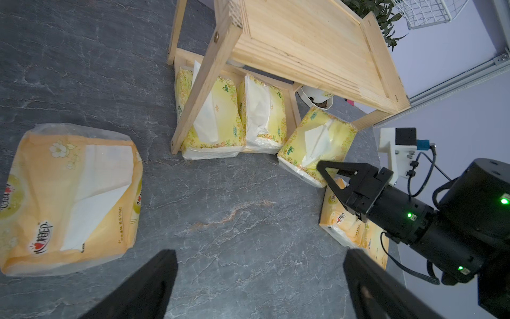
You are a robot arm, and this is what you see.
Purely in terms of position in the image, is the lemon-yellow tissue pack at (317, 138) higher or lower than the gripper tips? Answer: The lemon-yellow tissue pack at (317, 138) is higher in the image.
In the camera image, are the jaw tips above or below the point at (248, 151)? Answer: The jaw tips appear below the point at (248, 151) in the camera image.
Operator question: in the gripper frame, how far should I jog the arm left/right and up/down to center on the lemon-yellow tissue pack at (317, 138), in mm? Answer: You'd move 107 millimeters to the right and 27 millimeters down.
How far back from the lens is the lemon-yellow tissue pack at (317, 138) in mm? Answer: The depth is 317 millimeters.
